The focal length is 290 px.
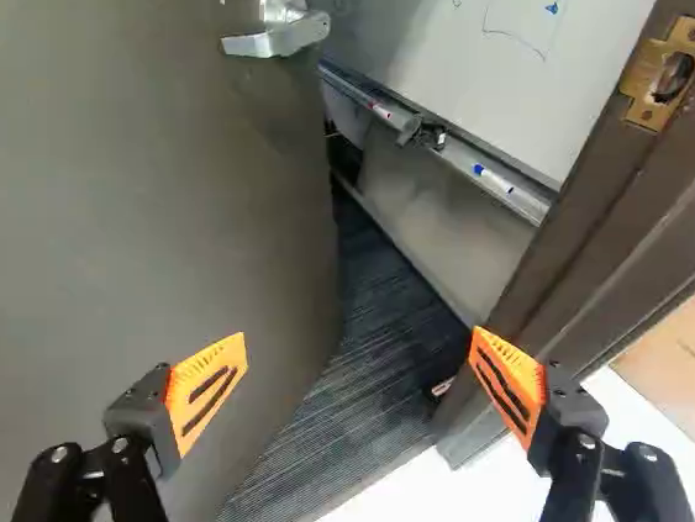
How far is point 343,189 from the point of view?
1.859 m

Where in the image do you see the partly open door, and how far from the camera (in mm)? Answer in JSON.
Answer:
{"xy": [135, 207], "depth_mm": 320}

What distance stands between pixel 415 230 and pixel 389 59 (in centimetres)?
67.6

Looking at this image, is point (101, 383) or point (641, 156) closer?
point (641, 156)

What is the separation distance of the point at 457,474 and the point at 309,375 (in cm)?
52.9

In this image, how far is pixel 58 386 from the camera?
0.313m

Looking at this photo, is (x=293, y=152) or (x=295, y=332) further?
(x=295, y=332)

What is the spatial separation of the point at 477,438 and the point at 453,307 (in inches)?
25.16

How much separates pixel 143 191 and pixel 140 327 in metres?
0.173

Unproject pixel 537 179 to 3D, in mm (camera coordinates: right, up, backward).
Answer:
(417, 178, -637)

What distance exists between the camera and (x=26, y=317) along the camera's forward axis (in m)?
0.267

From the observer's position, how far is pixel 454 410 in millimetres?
694

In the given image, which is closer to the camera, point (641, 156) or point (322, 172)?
point (641, 156)

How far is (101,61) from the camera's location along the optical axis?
9.92 inches

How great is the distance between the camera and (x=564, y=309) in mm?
321

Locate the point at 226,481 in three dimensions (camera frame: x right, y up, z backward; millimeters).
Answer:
(-312, -572, -746)

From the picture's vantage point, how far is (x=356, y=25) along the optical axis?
105.4 cm

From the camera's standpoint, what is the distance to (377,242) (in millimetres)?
1547
